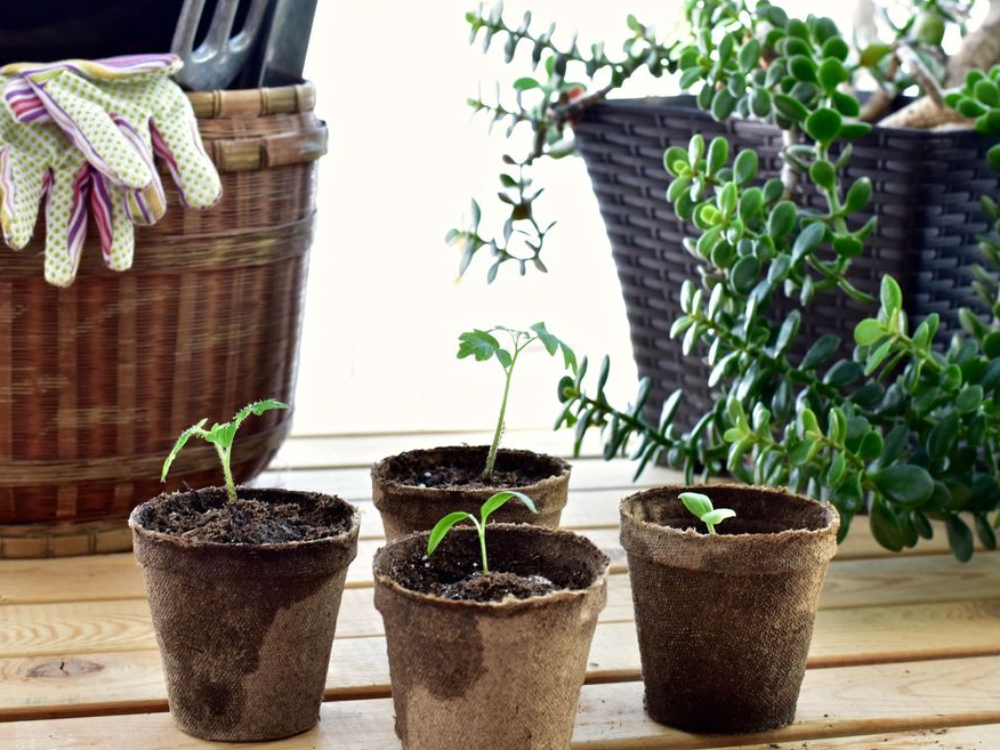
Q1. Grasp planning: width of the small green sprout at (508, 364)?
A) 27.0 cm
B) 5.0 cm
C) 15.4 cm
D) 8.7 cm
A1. B) 5.0 cm

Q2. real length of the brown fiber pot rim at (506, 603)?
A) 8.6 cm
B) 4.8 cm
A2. A) 8.6 cm

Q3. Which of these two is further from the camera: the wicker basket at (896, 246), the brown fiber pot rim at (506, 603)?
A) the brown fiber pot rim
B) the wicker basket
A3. B) the wicker basket

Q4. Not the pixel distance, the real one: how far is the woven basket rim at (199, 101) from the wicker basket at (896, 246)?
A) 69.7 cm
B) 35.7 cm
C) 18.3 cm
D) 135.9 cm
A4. B) 35.7 cm

